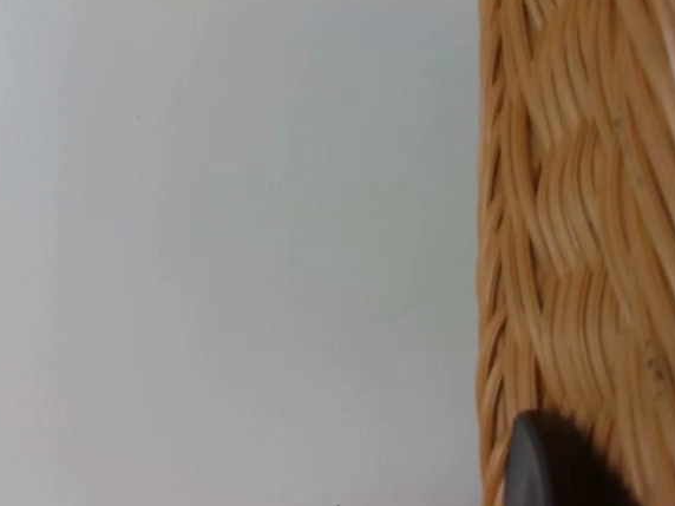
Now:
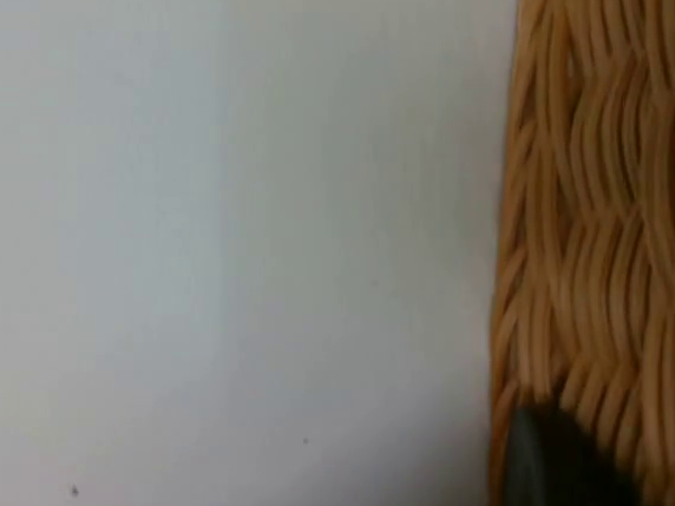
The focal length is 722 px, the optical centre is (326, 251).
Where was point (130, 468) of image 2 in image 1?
out of view
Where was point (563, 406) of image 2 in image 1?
moved
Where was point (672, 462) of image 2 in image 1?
on the gripper
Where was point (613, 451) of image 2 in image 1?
on the gripper
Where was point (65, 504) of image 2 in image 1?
out of view
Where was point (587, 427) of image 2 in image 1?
on the gripper
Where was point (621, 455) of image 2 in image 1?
on the gripper
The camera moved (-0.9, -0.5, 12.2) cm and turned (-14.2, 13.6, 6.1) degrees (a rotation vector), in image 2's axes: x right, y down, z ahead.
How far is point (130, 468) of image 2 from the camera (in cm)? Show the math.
Match in image 1: out of view, so can't triangulate
Estimated depth ≈ 15.0 cm
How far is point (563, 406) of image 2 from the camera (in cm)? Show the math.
Match in image 1: it moved, so can't triangulate
Estimated depth ≈ 10.7 cm
